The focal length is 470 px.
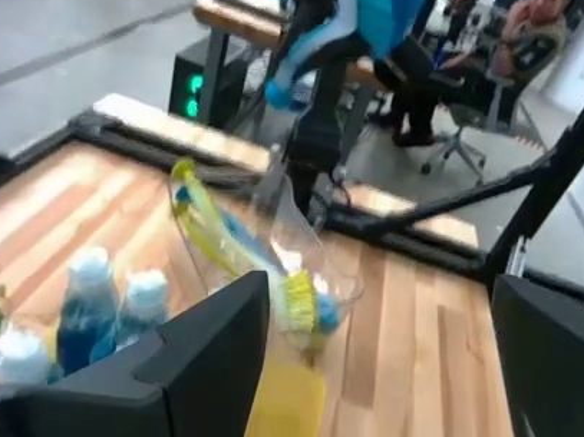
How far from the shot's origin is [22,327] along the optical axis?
506 millimetres

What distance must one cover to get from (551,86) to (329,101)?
512.0 cm

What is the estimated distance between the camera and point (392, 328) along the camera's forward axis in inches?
24.89

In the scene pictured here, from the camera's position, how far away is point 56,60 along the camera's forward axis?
2881mm

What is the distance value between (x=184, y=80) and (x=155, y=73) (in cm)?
107.6

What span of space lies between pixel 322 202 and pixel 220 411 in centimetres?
70.4

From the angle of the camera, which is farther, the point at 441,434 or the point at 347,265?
the point at 347,265

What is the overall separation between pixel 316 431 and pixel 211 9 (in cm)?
156.1

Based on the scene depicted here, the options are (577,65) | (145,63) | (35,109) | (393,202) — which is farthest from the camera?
(577,65)

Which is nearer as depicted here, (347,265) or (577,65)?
(347,265)

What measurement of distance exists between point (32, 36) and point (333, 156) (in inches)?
119.10

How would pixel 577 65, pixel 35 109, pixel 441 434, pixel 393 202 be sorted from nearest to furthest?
1. pixel 441 434
2. pixel 393 202
3. pixel 35 109
4. pixel 577 65

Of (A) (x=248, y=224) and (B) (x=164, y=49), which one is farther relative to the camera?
(B) (x=164, y=49)

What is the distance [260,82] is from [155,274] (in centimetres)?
254.8

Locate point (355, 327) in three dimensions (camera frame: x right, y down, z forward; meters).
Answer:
(0.085, 0.146, 0.619)

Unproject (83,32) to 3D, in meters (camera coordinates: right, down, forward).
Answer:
(-1.393, -1.262, 3.311)

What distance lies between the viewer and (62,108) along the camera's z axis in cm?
250.0

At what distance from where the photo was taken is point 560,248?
8.951 ft

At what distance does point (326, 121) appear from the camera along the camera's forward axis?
0.697 m

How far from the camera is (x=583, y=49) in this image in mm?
4497

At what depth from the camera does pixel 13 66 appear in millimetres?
2691

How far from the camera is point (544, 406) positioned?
0.081 m

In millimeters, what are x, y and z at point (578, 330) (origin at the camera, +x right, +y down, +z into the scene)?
(48, 19, 72)
